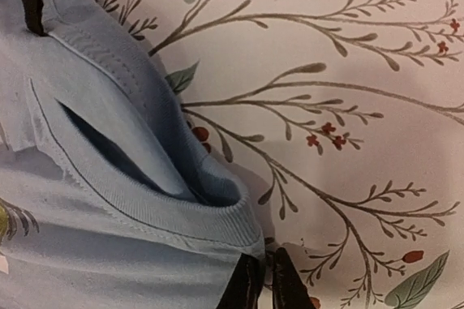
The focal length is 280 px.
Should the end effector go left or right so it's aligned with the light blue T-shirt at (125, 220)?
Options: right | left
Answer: left
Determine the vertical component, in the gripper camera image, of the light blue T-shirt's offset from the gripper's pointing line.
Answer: 0.9 cm up.
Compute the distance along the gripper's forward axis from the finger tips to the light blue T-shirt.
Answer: 0.8 cm.
